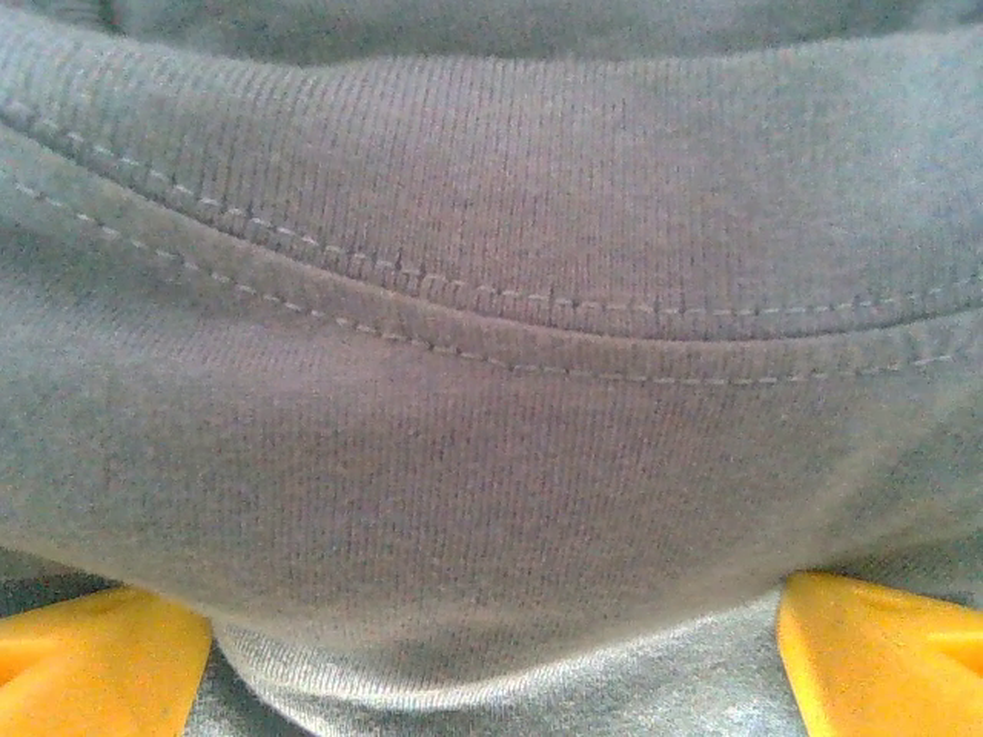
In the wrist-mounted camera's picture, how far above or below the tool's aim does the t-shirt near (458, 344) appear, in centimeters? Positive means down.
-4.5
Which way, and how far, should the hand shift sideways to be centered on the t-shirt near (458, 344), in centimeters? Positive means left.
0.5
